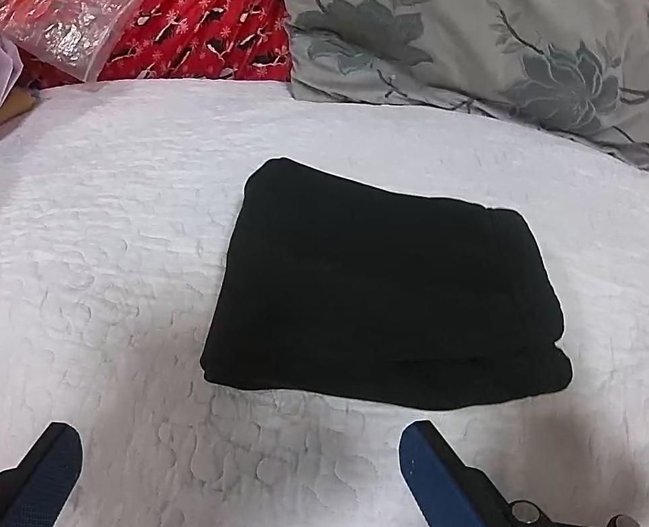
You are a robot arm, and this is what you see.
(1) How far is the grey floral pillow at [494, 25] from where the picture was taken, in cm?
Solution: 38.6 cm
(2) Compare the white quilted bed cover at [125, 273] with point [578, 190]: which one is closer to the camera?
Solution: the white quilted bed cover at [125, 273]
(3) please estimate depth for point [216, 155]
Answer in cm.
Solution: 36.5 cm
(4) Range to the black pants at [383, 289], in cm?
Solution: 20.6 cm
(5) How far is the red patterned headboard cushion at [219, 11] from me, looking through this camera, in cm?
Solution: 49.6 cm
